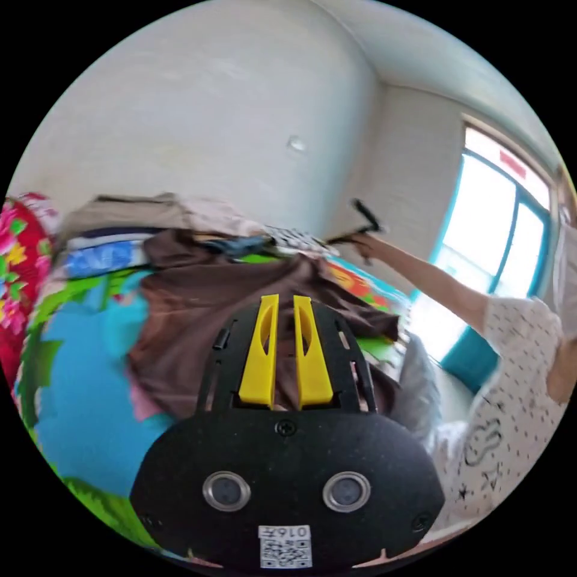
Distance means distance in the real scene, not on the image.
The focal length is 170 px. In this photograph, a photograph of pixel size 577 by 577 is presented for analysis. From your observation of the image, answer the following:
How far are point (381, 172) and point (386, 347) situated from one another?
2437mm

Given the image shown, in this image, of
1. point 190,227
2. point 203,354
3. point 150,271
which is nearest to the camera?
point 203,354

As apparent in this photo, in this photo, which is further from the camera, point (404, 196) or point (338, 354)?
point (404, 196)

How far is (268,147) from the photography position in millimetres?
985

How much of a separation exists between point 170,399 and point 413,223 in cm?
258.2

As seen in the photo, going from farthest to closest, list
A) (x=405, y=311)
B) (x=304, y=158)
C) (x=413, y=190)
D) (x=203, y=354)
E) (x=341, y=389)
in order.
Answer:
(x=413, y=190)
(x=304, y=158)
(x=405, y=311)
(x=203, y=354)
(x=341, y=389)

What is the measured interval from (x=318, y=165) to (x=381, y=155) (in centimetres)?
115.5

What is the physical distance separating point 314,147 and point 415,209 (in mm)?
1468

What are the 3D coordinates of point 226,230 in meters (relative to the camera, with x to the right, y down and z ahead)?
(-0.283, -0.282, 0.696)

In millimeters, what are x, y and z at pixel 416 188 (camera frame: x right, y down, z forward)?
(1628, -1357, 1568)

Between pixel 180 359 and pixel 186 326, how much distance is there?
0.085 m

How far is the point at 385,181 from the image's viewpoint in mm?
1790

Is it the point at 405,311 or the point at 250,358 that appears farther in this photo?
the point at 405,311

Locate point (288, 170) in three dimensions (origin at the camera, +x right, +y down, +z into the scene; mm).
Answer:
(-18, -1063, 1246)

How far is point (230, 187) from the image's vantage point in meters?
0.991

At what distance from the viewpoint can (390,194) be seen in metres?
1.806

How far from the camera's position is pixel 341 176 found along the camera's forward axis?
5.996ft

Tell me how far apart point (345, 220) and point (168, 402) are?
2.642m

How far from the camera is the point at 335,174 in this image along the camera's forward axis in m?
1.716

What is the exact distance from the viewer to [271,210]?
1371 mm

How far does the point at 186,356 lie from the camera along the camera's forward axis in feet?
0.906

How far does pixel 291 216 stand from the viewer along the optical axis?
1598 millimetres
